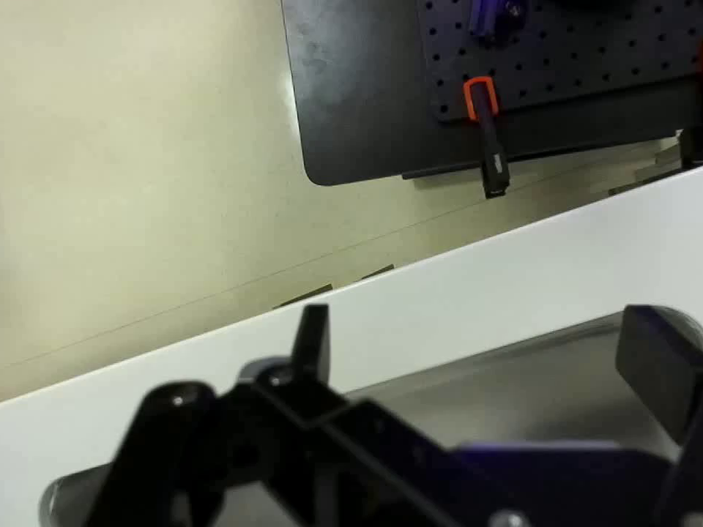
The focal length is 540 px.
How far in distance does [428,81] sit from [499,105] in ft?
0.281

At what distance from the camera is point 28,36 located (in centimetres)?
153.5

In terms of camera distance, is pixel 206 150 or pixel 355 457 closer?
pixel 355 457

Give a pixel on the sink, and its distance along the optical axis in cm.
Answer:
[507, 387], 51.3 cm

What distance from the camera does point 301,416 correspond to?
0.330ft

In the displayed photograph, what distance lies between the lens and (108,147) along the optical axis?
4.968 ft

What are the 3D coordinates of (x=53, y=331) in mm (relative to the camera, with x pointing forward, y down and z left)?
(1582, 198, 858)

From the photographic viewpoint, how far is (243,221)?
1.458 metres

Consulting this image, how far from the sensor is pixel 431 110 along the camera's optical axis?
0.619 metres

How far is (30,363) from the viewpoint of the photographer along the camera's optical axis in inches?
63.12

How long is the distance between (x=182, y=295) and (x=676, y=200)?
4.218ft

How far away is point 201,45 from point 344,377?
3.918 ft

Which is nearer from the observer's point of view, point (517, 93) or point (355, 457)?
point (355, 457)

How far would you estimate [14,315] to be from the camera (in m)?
1.606

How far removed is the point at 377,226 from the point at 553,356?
903 millimetres

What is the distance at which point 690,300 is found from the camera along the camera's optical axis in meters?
0.467

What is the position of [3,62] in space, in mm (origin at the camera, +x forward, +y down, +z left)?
(1557, -567, 979)
